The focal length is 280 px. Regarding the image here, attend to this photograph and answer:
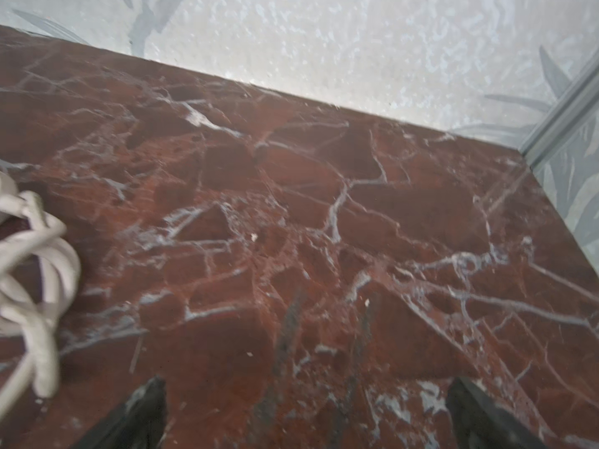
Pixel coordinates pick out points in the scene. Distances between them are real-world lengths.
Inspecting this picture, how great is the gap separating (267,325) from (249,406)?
4.6 cm

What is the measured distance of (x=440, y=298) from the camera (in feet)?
0.756

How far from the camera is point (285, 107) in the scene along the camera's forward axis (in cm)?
36.9

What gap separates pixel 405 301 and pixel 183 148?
24.6 centimetres

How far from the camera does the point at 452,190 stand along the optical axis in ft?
1.068

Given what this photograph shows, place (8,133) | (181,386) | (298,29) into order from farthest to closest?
(298,29) → (8,133) → (181,386)

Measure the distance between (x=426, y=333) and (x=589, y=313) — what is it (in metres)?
0.171

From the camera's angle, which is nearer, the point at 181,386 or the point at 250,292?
the point at 181,386

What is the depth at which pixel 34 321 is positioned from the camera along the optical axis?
13.6cm

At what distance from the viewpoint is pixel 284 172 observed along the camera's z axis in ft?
0.955

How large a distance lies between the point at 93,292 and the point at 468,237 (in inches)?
12.62

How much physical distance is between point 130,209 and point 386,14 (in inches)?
14.18

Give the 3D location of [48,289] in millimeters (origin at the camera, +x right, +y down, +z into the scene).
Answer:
(-144, 35, 165)

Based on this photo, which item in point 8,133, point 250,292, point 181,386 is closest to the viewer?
point 181,386

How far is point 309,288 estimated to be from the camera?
21.5 cm

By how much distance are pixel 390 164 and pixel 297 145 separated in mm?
112

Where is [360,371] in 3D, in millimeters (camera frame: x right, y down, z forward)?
(40, 91, 184)

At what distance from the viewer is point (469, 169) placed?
1.175 feet

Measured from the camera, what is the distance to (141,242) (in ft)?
0.706

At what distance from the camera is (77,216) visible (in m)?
0.219

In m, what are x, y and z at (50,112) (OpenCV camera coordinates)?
(-0.247, -0.105, 0.286)

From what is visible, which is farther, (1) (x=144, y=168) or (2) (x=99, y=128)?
(2) (x=99, y=128)

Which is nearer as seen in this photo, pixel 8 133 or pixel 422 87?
pixel 8 133
